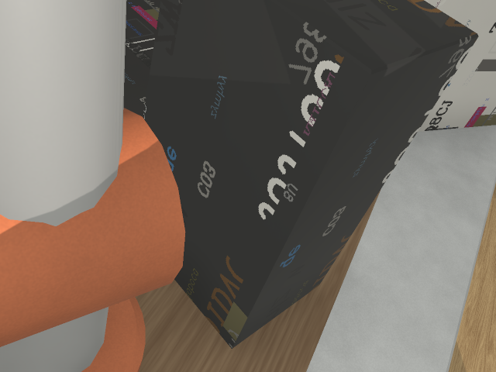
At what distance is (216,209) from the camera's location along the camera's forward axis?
0.211 meters

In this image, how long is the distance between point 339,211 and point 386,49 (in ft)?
0.257

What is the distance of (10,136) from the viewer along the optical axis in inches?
4.11

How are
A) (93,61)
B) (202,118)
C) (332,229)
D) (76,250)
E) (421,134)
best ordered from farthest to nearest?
(421,134)
(332,229)
(202,118)
(76,250)
(93,61)

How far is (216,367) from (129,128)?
137 millimetres

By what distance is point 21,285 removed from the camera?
0.390ft

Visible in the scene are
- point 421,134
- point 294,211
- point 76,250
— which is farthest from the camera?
point 421,134

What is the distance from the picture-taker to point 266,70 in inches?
6.43

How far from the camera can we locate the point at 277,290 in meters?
0.225

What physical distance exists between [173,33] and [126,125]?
63mm

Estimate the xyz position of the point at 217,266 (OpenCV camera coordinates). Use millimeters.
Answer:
(-14, 36, 226)

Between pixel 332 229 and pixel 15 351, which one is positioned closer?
pixel 15 351

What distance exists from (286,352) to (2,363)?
0.133m

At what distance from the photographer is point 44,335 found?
0.151 meters

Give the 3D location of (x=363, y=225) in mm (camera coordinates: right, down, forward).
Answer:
(75, 25, 329)

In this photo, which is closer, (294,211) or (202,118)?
(294,211)

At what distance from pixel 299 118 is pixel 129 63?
241 mm

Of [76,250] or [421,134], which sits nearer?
[76,250]

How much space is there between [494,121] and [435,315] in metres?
0.247

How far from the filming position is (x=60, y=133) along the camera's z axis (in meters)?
0.108

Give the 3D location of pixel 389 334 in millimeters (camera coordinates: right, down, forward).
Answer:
(77, 81, 276)

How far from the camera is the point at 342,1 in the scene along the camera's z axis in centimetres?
16.5

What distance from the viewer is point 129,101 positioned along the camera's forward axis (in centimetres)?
33.8
